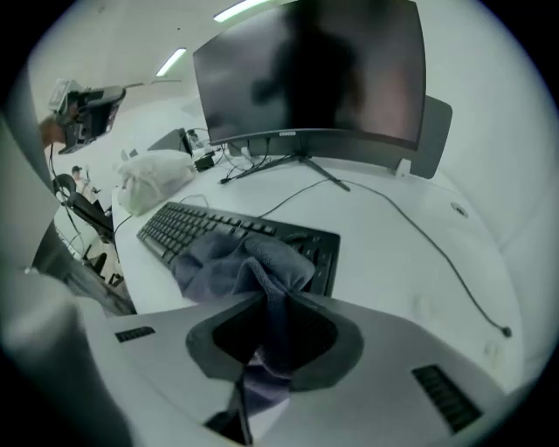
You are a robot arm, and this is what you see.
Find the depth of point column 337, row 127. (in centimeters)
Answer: That's 24.5 centimeters.
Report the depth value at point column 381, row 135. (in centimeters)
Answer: It's roughly 21.2 centimeters from the lens.
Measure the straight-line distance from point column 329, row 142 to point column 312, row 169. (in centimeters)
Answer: Straight line: 12.0 centimeters.
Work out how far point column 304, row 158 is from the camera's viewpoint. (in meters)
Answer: The camera is 0.390 meters from point column 304, row 158.
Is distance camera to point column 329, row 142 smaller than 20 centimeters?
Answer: No
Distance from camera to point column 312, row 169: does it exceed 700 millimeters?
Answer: No
